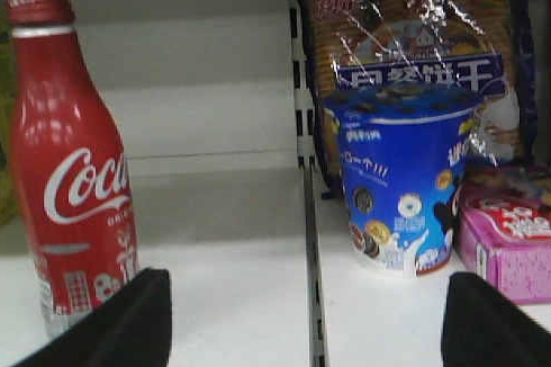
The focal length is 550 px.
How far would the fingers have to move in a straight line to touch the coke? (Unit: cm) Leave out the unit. 17.3
